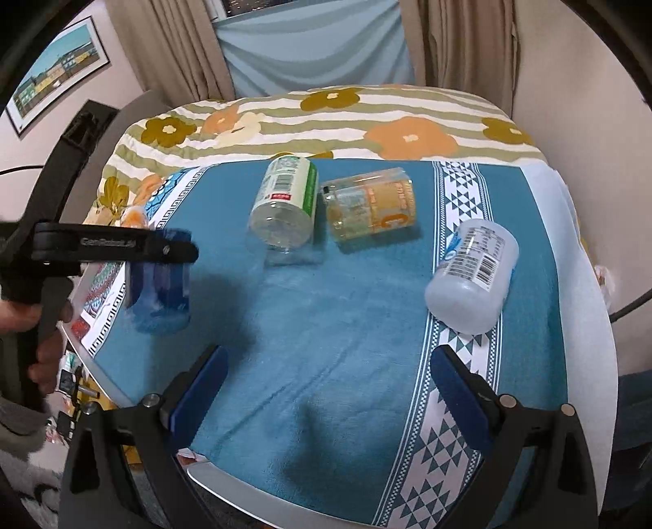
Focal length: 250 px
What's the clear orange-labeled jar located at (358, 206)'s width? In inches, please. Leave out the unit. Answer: 2.2
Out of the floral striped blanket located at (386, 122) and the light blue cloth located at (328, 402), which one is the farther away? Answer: floral striped blanket
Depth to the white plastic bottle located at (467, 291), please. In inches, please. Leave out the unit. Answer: 5.6
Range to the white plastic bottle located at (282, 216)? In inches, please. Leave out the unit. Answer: 8.4
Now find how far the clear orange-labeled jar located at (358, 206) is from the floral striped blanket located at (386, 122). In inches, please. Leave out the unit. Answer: 27.4
